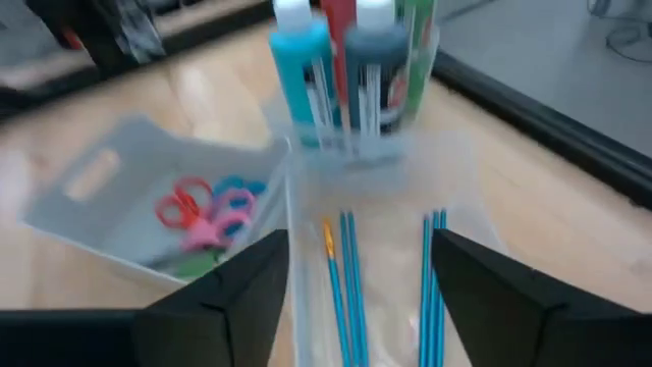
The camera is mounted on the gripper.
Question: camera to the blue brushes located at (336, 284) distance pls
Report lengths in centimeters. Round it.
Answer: 26

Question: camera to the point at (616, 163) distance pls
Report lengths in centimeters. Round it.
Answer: 29

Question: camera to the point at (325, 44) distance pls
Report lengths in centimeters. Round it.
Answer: 26

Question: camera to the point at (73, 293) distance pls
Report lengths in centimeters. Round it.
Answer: 30

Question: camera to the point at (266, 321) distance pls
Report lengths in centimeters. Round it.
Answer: 8

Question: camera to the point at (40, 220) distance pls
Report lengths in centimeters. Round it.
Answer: 26

